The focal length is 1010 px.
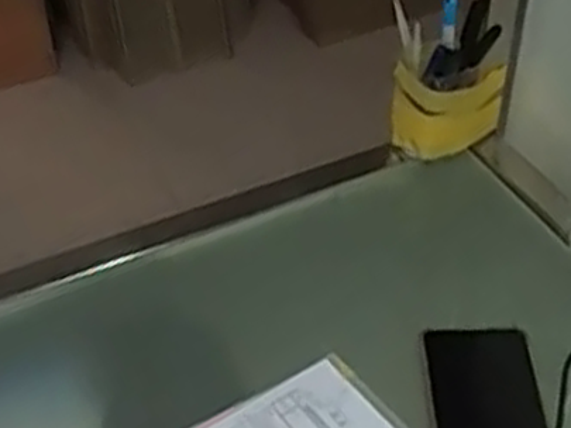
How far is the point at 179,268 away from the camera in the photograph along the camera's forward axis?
2.622ft

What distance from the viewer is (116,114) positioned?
7.271 feet

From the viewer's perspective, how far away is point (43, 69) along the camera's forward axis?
2.390 m

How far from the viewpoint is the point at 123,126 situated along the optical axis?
2.219m

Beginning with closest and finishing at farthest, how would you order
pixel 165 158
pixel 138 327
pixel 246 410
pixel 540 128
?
pixel 246 410, pixel 138 327, pixel 540 128, pixel 165 158

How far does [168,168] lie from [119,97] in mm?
192

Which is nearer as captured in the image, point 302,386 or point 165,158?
point 302,386

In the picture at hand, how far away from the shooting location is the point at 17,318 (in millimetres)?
753

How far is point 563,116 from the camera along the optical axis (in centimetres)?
88.2

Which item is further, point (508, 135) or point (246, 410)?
point (508, 135)

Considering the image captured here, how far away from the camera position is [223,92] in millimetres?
2187

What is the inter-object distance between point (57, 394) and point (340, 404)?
0.226 m

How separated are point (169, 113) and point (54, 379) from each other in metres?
1.493

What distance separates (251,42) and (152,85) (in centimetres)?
23.8

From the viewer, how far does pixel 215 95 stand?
7.173ft

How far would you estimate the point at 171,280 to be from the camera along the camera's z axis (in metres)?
0.796

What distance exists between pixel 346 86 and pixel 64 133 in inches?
24.94

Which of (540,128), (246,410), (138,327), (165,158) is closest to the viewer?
(246,410)

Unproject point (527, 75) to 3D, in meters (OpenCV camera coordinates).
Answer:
(0.209, -0.120, 0.869)

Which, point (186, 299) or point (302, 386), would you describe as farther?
point (186, 299)

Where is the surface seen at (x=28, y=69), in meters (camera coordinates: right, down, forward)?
(-0.608, -0.342, 2.366)

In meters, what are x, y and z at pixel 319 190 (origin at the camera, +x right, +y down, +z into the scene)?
(0.028, -0.019, 0.833)

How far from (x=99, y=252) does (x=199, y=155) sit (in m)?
1.467
